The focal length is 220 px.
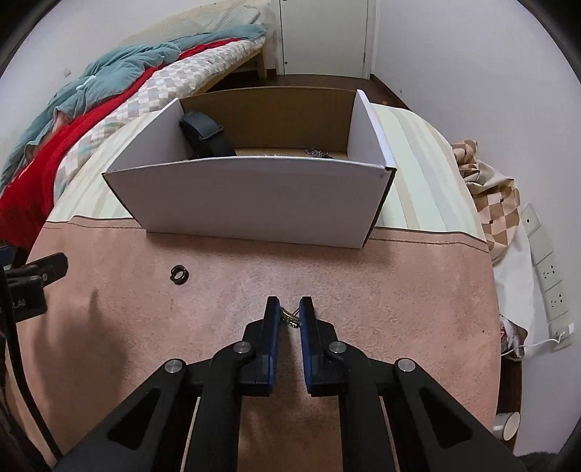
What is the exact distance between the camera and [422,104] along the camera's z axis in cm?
96.6

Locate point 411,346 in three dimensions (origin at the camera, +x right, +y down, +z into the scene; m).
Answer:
(0.075, 0.061, 0.113)

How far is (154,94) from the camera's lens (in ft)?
1.36

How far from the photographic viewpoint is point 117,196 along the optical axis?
0.421 feet

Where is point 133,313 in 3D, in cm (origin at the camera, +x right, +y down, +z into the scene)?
(-11.3, 4.8, 12.9)

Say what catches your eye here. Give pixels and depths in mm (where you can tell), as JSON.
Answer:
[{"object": "open white cardboard box", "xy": [254, 203], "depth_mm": 124}, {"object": "dark ring", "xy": [179, 273]}, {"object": "pink cloth", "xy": [363, 290], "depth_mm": 135}, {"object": "black strap", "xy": [203, 135], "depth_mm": 163}]

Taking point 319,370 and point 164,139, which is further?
point 164,139

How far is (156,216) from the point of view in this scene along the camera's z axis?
0.14m

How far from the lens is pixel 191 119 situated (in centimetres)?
16.7

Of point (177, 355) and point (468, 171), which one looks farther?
point (468, 171)

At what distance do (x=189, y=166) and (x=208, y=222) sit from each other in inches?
1.98

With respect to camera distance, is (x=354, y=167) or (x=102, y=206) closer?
(x=354, y=167)

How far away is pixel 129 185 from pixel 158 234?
0.06 m

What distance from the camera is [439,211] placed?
0.17 meters

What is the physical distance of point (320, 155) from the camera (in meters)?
0.21

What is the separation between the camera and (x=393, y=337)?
117 millimetres

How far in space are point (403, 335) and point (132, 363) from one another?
0.18 m

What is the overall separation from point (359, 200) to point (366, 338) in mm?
79
